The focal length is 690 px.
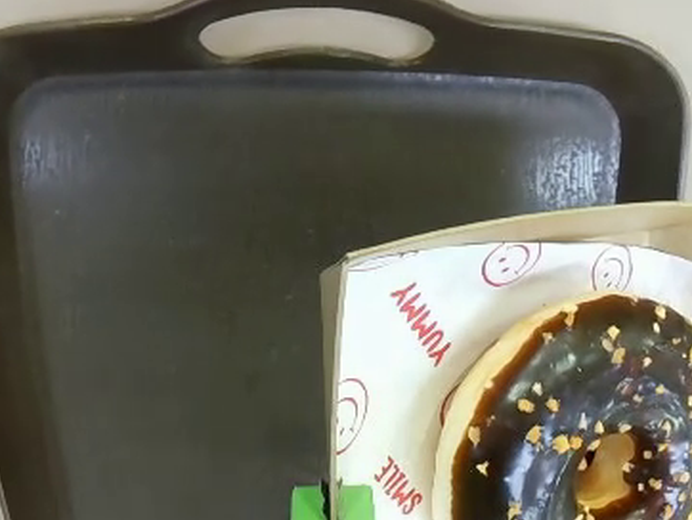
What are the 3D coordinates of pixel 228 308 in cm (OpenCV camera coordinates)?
(-4.8, 2.0, 28.1)

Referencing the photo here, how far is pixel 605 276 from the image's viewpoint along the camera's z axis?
16.3 cm

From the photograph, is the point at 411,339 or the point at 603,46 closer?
the point at 411,339

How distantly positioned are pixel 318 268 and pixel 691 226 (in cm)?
15.0

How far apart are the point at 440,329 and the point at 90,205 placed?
0.568 feet

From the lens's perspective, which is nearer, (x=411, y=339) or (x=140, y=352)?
(x=411, y=339)

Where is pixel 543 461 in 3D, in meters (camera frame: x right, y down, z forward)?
(0.046, 0.046, 0.150)

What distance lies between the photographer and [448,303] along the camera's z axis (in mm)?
153

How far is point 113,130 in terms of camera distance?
260mm

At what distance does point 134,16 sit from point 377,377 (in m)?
0.162

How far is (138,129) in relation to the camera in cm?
26.1

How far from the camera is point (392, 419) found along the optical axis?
0.154 meters

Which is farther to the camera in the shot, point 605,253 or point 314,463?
point 314,463

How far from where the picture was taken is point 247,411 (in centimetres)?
29.3

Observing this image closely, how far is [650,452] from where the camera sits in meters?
0.163

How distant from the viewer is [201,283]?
10.93 inches

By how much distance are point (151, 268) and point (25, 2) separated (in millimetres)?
123

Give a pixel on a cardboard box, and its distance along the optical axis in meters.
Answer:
(379,423), 0.153 meters

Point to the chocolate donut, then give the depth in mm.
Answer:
(589, 450), 154 mm
